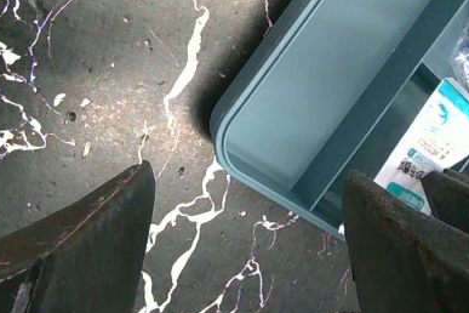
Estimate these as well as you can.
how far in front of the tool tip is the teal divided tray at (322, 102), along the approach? 4 inches in the pointing direction.
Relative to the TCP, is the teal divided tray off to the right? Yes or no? yes
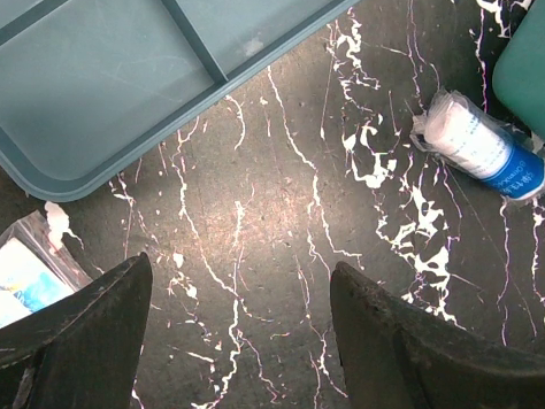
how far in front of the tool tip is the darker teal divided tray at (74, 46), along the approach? 5 inches in the pointing direction.
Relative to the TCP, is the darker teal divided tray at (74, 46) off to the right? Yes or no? no
